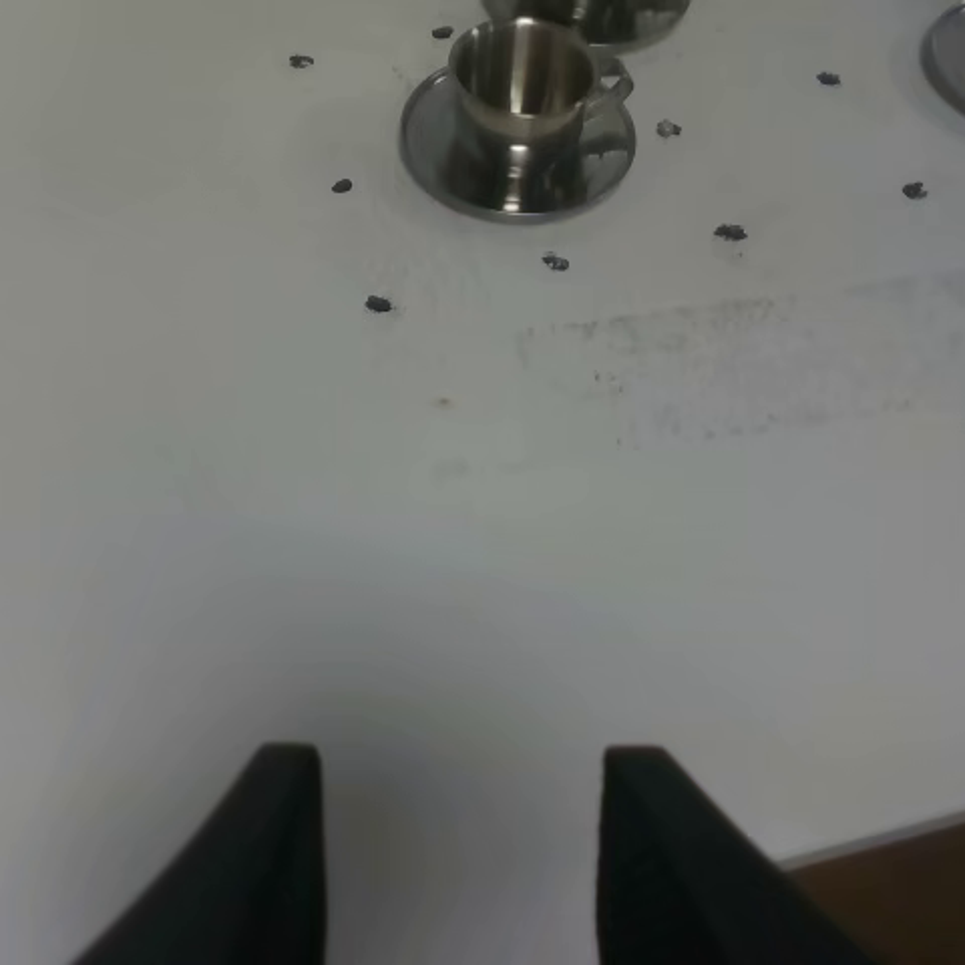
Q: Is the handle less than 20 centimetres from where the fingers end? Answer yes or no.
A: no
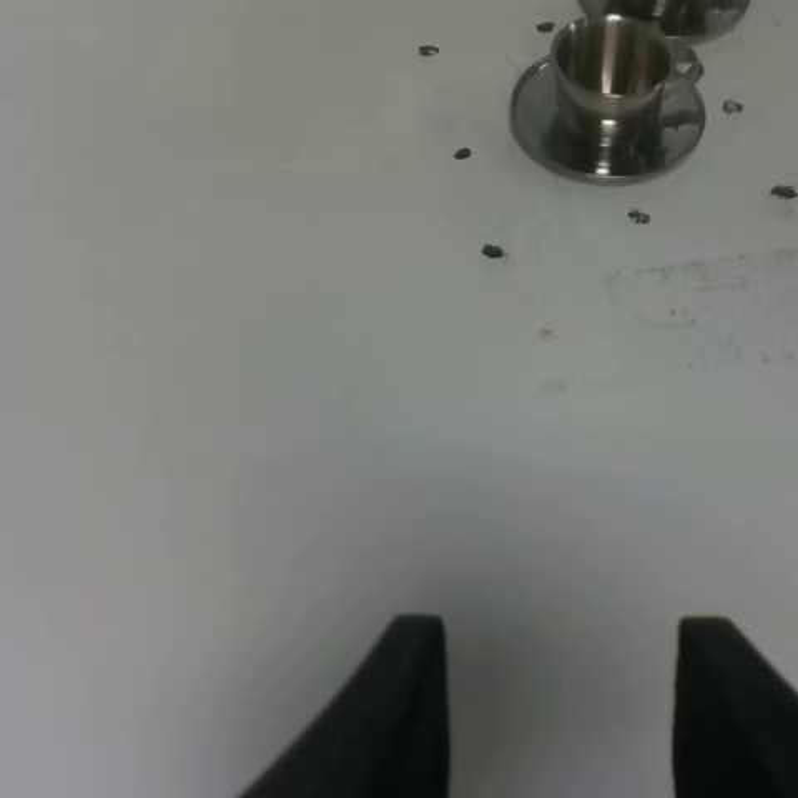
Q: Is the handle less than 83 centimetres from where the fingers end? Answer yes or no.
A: yes
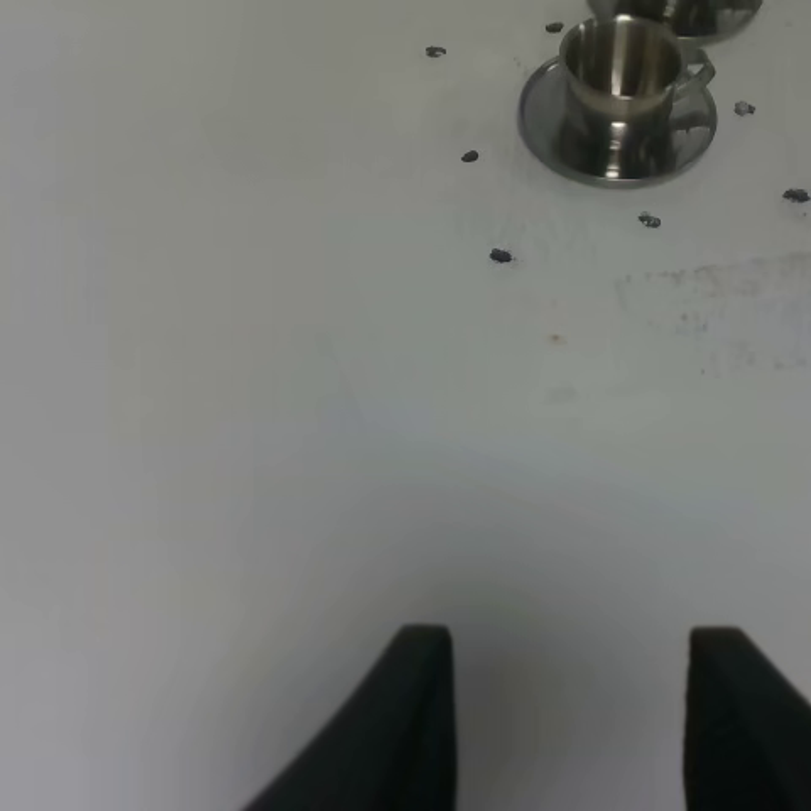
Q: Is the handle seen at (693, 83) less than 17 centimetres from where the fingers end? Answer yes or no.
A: no
